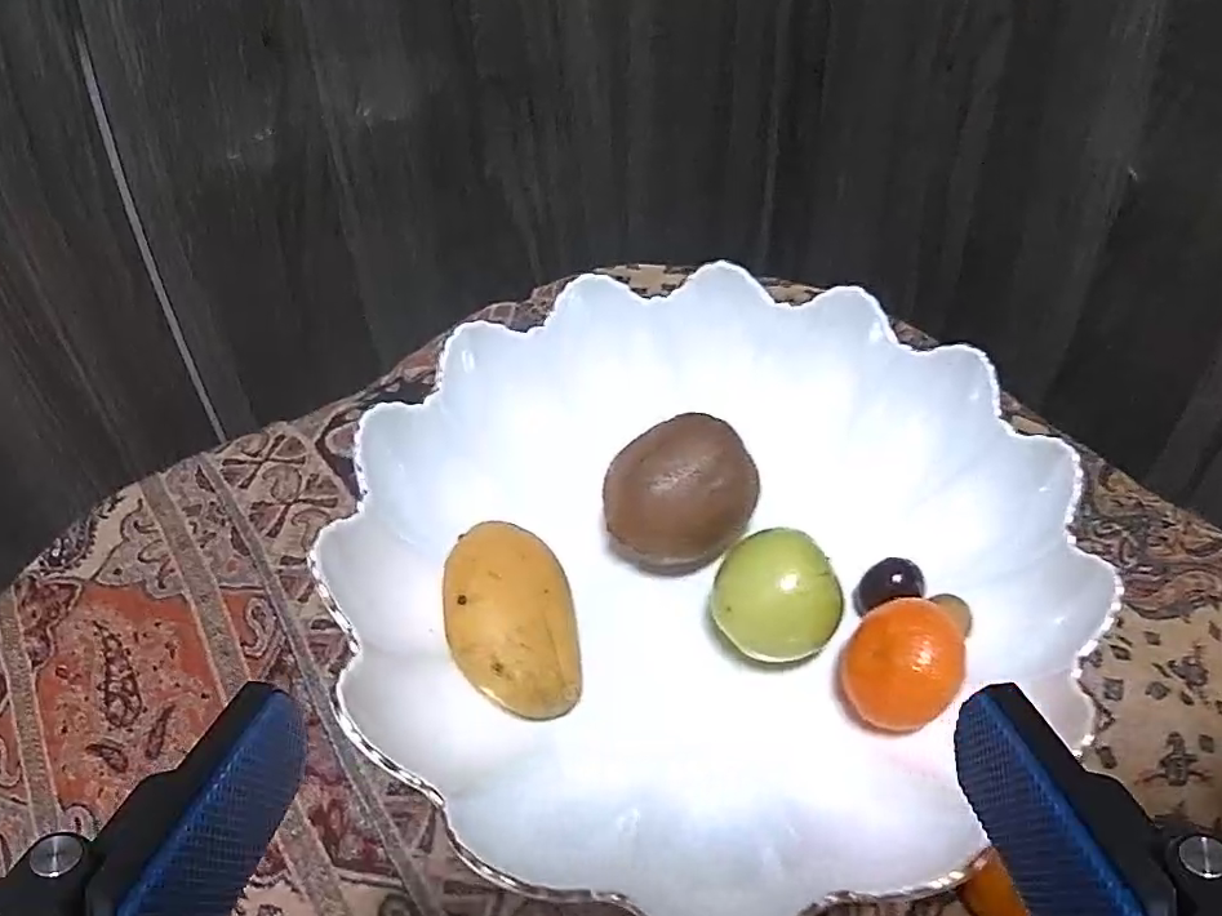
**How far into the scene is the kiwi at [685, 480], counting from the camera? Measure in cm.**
29.7 centimeters or so.

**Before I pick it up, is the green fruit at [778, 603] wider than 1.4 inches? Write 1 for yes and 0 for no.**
1

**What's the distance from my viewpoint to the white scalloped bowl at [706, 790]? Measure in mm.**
Close to 260 millimeters.

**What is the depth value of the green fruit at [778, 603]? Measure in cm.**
Looks like 26.5 centimeters.

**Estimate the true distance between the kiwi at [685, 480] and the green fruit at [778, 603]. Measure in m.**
Roughly 0.060 meters.

